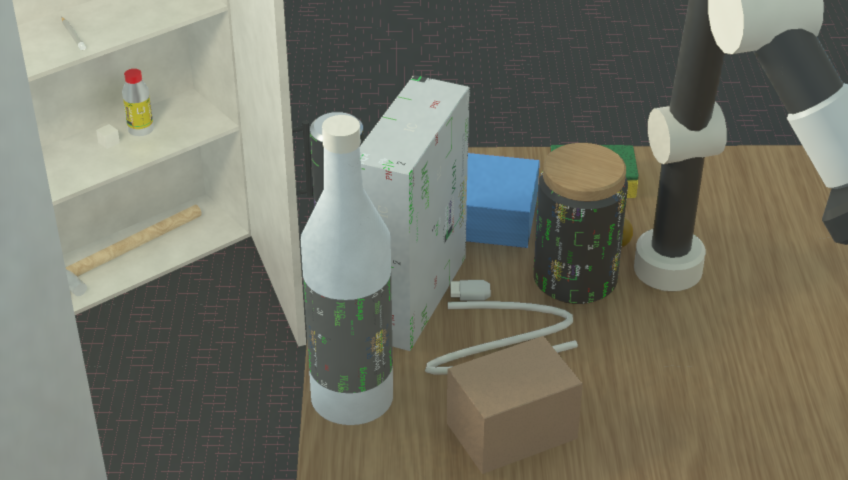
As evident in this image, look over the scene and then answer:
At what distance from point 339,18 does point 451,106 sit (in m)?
2.144

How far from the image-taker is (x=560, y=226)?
1395mm

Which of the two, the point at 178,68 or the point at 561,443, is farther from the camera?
the point at 178,68

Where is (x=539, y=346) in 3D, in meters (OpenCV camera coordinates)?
(0.103, 0.095, 1.304)

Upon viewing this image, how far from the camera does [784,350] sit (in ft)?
4.602

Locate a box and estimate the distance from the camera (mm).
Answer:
[501,199], 1511 mm

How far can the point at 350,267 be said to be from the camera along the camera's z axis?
1210mm

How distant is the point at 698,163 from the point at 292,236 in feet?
3.687

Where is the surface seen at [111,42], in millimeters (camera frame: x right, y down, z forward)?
(-512, -323, 2395)

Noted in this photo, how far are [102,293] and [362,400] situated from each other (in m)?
1.452

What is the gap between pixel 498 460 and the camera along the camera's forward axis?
127.7 cm

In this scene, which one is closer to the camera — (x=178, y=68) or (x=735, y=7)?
(x=735, y=7)

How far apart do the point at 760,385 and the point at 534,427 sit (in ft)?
0.782

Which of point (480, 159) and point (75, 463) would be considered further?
point (75, 463)

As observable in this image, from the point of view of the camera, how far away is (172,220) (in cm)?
278.9

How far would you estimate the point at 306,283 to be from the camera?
49.12 inches

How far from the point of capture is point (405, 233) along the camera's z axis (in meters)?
1.312

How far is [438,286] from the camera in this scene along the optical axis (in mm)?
1440
